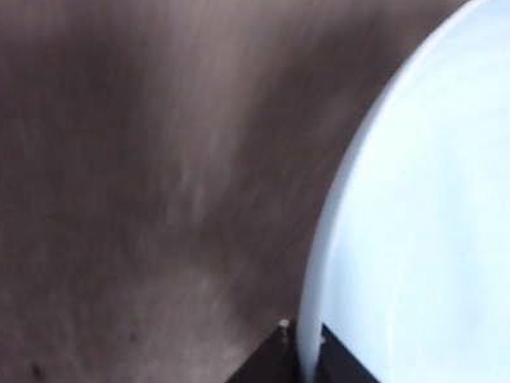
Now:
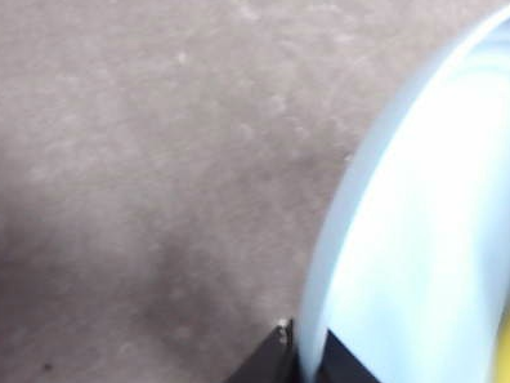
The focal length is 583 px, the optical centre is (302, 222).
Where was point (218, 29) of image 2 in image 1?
out of view
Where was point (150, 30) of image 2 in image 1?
out of view
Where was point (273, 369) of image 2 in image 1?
on the gripper
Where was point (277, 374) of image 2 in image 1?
on the gripper
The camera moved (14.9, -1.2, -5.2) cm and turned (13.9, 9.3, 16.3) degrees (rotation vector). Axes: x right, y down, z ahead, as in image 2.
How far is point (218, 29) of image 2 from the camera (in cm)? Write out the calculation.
Same point in image 1: out of view, so can't triangulate
Depth: about 42.5 cm
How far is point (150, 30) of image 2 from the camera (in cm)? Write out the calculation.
Same point in image 1: out of view, so can't triangulate
Depth: about 40.0 cm
